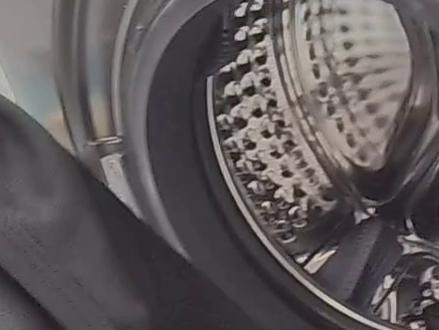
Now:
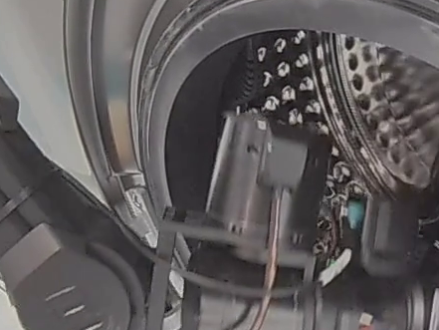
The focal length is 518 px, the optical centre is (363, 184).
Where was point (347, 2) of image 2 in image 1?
out of view
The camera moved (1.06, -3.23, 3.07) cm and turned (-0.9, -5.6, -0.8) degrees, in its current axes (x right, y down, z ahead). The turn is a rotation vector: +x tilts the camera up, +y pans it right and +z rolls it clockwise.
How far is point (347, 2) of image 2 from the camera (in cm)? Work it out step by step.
In image 1: out of view, so can't triangulate
Depth by eye ≈ 16.6 cm
